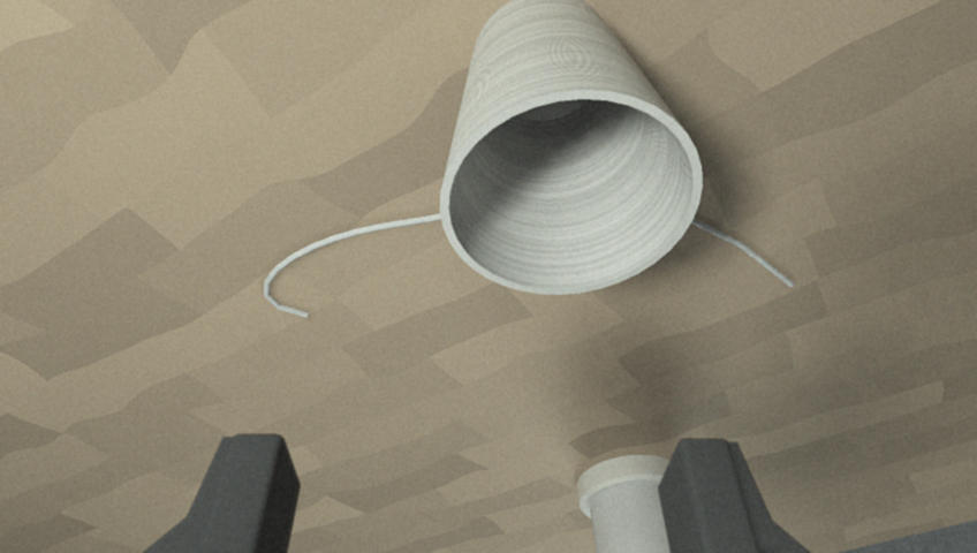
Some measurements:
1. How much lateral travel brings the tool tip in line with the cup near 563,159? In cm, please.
right by 3.6 cm
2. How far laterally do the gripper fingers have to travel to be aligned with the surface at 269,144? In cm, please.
left by 10.1 cm
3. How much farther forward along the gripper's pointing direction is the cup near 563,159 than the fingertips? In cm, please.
17.7 cm
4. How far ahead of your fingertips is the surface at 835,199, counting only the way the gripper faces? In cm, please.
21.3 cm
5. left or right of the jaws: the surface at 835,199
right
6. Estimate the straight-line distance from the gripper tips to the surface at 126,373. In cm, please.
39.4 cm
